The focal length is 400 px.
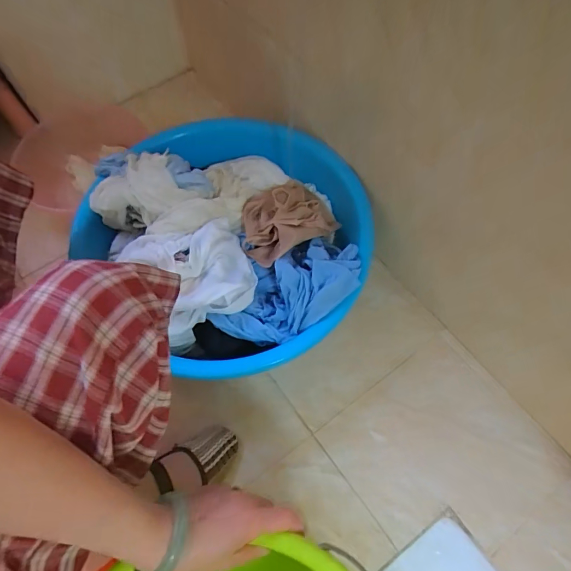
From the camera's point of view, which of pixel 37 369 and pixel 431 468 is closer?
pixel 37 369

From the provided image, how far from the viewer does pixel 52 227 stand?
0.784m

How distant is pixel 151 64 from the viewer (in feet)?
3.120

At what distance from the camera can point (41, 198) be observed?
0.887 meters

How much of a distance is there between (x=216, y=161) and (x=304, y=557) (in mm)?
673

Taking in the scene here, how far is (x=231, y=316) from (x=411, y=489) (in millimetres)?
403

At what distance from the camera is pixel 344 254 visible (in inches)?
24.12

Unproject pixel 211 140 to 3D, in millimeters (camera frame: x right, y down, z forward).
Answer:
(-143, -279, 760)

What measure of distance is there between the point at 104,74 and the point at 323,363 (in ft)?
2.970

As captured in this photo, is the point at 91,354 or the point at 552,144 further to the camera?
the point at 552,144

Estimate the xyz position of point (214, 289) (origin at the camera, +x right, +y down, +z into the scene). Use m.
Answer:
(-0.103, 0.005, 0.573)

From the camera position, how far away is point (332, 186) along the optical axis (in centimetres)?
76.0

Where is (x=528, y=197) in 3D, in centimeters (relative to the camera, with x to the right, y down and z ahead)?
(31.8, -11.6, 51.7)

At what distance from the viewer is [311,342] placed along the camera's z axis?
1.907 ft

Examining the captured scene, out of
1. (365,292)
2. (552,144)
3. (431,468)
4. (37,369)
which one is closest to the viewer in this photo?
(37,369)

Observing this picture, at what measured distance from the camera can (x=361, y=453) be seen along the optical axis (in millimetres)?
661

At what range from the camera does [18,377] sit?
285 mm

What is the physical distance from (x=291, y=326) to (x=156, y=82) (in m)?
0.788

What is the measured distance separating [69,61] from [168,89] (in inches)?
10.26

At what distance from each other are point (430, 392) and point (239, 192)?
48.0cm

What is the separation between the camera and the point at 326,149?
2.386 feet

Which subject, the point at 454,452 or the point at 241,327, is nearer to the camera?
the point at 241,327

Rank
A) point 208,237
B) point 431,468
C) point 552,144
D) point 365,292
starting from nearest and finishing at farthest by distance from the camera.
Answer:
1. point 552,144
2. point 208,237
3. point 431,468
4. point 365,292
